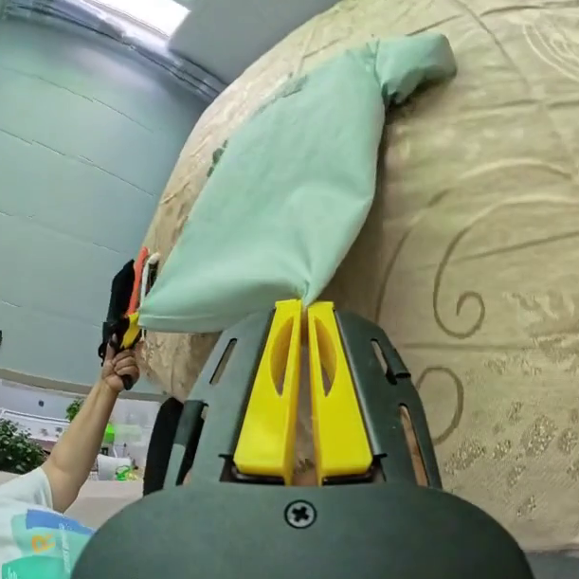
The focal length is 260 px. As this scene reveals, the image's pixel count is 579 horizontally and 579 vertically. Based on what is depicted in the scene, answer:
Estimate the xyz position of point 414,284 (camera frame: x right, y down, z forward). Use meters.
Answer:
(0.133, -0.007, 0.262)

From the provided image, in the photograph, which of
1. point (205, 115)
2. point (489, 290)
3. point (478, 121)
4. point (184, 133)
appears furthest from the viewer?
point (184, 133)

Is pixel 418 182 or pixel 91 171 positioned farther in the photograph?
pixel 91 171

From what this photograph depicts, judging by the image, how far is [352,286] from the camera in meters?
0.32

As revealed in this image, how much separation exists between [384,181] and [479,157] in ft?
0.43

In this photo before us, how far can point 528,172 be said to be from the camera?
197 millimetres

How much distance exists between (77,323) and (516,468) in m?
2.14

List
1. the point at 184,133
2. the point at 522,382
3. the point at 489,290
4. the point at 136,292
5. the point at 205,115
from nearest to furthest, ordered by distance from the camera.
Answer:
1. the point at 522,382
2. the point at 489,290
3. the point at 136,292
4. the point at 205,115
5. the point at 184,133

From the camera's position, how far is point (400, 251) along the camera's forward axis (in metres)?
0.29

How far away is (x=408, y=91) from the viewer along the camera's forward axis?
328 mm

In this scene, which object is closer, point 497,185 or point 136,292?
point 497,185

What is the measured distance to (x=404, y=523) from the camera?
0.118 ft

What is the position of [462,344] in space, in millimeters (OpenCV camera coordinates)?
(159, 48, 206)

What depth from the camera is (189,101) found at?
204.9 centimetres

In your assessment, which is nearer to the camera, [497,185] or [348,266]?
[497,185]

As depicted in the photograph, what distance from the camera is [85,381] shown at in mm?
1479

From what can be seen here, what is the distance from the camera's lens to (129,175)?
1756 mm

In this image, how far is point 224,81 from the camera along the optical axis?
1.93 m

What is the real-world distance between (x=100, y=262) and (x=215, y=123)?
1.23 m

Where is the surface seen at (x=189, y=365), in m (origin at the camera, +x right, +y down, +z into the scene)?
(-0.227, 0.166, 0.558)

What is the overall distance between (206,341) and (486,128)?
0.60 meters

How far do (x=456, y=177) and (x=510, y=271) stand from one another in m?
0.13

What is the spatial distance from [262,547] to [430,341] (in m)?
0.24
